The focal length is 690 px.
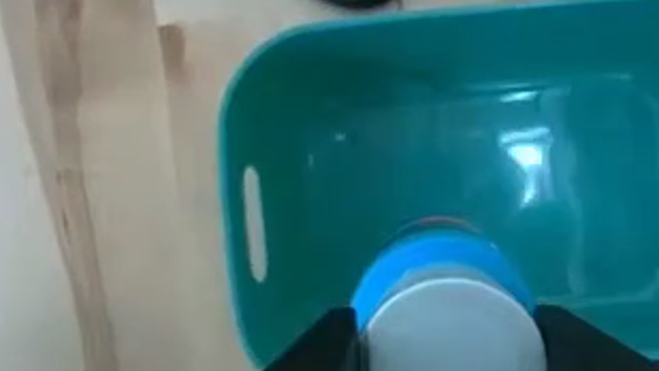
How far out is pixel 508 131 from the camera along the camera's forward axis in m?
0.235

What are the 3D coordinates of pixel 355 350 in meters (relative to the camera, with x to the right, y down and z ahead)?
(0.003, 0.022, 0.089)

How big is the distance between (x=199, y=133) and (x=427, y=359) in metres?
0.175

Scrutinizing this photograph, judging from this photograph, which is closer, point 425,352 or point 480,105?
point 425,352

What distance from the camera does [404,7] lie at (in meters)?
0.242

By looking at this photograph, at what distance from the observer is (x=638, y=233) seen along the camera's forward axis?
0.751 feet

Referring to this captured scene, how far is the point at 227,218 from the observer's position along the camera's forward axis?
0.620 feet

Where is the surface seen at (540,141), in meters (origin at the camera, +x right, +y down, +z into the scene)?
(0.073, -0.015, 0.234)

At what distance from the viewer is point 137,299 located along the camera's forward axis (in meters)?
0.254

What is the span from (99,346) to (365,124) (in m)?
0.126

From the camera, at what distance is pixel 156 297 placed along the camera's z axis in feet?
0.831

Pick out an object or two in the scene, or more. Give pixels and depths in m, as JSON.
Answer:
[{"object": "white cap", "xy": [448, 365], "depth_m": 0.093}, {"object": "small teal tray", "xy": [316, 101], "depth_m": 0.227}]

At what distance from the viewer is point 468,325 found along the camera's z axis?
3.64 inches

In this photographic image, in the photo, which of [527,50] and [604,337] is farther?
[527,50]

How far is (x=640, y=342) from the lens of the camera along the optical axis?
0.204 m

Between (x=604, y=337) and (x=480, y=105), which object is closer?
(x=604, y=337)

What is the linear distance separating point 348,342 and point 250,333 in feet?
0.336

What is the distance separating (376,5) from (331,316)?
16.2 centimetres
